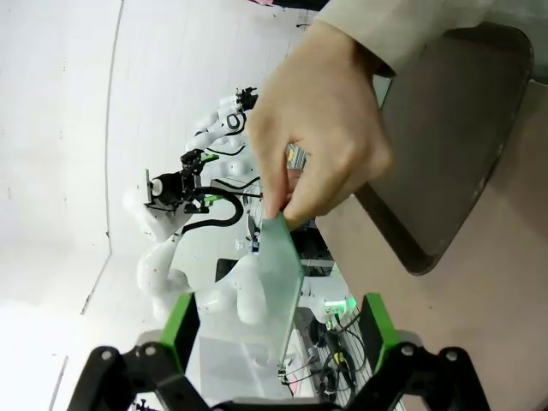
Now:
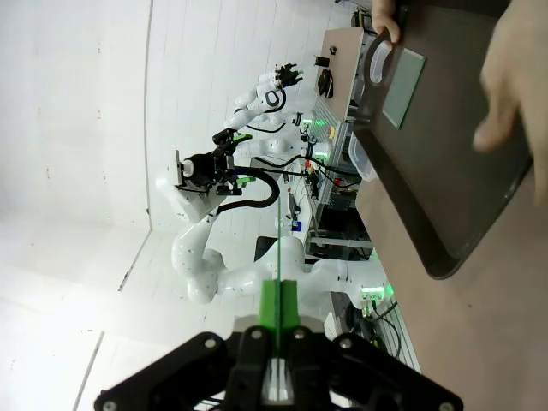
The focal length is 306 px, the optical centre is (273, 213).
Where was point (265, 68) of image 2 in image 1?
[225, 92]
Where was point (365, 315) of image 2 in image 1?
[329, 328]
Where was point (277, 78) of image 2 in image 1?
[238, 101]
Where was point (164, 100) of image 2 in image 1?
[126, 122]
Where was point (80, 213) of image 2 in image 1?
[41, 235]
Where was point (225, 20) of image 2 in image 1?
[188, 43]
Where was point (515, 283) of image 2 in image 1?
[471, 283]
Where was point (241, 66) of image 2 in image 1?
[202, 89]
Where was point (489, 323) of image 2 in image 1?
[449, 321]
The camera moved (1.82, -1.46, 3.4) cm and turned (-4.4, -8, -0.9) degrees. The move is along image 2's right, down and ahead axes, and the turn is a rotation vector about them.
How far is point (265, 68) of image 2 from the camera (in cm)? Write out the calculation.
Match in image 1: (225, 92)
Lens distortion: too large to triangulate
Estimated depth ~ 273.7 cm
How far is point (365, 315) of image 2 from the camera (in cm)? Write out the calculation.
Match in image 1: (329, 328)
Lens distortion: too large to triangulate
Estimated depth ~ 98.0 cm
